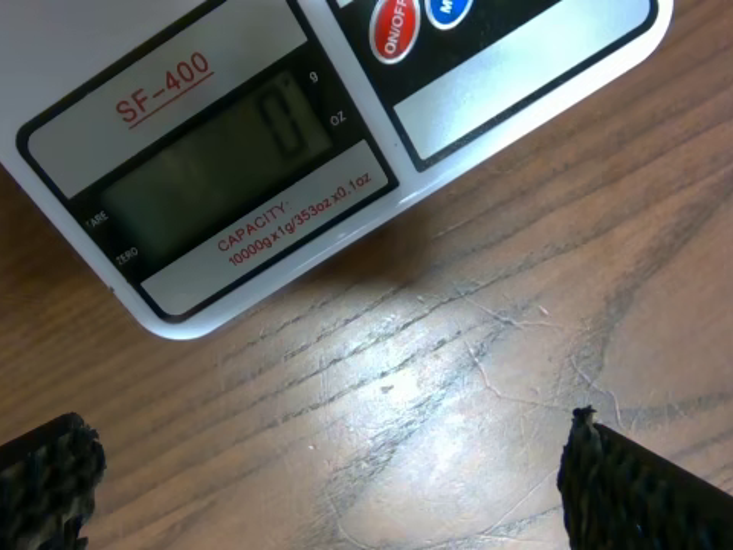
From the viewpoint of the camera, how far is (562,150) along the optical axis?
142 mm

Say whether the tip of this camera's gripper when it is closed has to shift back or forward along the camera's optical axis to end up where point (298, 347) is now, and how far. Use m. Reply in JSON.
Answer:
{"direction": "forward", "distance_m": 0.051}

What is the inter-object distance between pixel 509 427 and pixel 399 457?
37 mm

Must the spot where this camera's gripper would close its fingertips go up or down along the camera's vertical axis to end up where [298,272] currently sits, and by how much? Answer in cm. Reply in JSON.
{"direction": "up", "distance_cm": 3.4}

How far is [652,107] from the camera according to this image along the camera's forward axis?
0.14m

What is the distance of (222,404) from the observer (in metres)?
0.15

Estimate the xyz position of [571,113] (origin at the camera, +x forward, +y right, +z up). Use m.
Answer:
(0.140, 0.057, 0.045)

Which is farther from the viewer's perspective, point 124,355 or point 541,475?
point 541,475

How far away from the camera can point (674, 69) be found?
14.1cm

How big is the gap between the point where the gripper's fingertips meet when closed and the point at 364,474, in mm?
71

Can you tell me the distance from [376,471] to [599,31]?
13.7 cm

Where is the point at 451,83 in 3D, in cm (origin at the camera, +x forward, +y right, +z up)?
(11.7, 2.0, 4.5)

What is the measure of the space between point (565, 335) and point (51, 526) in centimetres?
14.0

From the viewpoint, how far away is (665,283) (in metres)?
0.16

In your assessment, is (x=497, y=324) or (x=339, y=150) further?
(x=497, y=324)

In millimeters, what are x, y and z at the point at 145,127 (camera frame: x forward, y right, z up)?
(107, -49, 33)

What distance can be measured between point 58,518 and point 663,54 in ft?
0.59

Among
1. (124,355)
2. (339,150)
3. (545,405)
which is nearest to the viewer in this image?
(339,150)

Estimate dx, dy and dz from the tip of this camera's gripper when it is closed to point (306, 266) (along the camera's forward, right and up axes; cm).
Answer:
(3.1, -0.9, 3.6)

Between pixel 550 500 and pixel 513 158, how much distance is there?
0.12m

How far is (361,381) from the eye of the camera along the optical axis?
15.1 cm

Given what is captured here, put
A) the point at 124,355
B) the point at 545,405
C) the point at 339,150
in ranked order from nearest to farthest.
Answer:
the point at 339,150 → the point at 124,355 → the point at 545,405

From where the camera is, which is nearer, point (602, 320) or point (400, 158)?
point (400, 158)

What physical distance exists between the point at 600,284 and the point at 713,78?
64mm

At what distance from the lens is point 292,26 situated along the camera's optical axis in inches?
4.18

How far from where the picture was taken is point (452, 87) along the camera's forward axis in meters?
0.12

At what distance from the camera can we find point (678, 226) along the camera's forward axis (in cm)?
15.3
